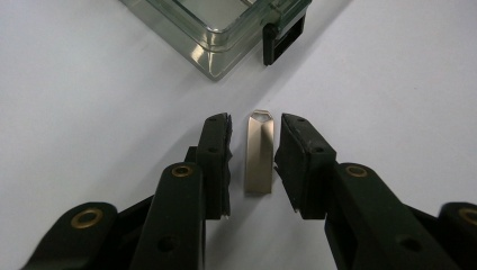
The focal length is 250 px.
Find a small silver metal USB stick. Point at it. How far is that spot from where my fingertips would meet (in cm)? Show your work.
Where the fingertips would meet: pixel (260, 139), depth ~ 11.2 cm
Small silver metal USB stick: pixel (259, 152), depth ~ 10.0 cm
Forward = object depth - fingertip depth = 10.0 - 11.2 = -1.2 cm
Right of the fingertips ~ -0.1 cm
Down from the fingertips ~ 0.5 cm
Distance = sqrt(forward**2 + right**2 + down**2) = sqrt((-1.2)**2 + (-0.1)**2 + 0.5**2) = 1.3 cm
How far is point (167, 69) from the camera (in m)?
0.120
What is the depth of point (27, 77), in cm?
11.2
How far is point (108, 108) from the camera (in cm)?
11.2
